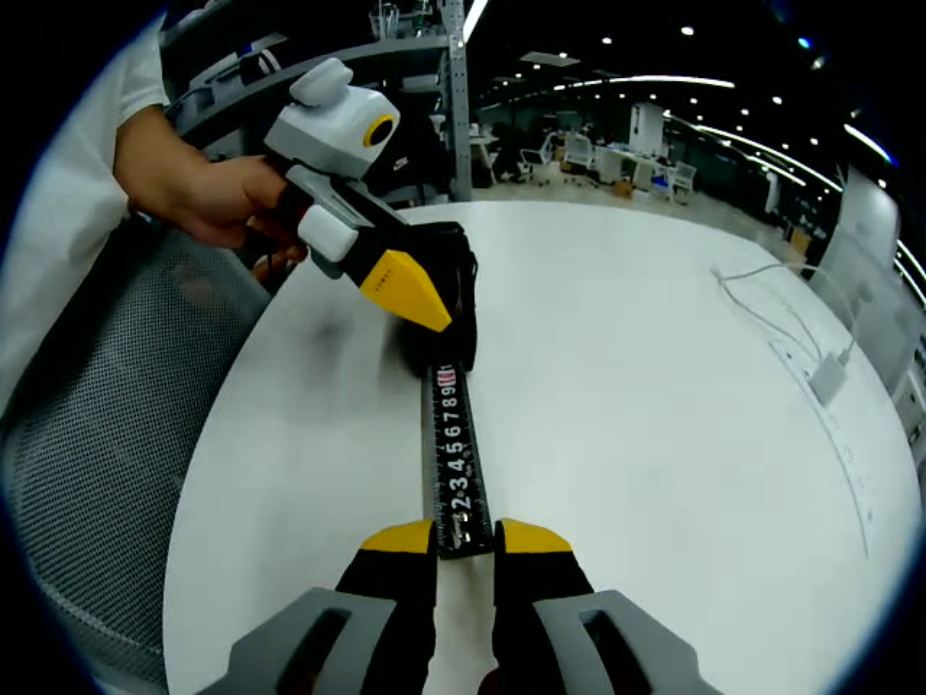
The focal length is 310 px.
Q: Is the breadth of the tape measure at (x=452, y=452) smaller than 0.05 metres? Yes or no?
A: yes
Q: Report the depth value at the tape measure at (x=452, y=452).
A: approximately 13.4 centimetres
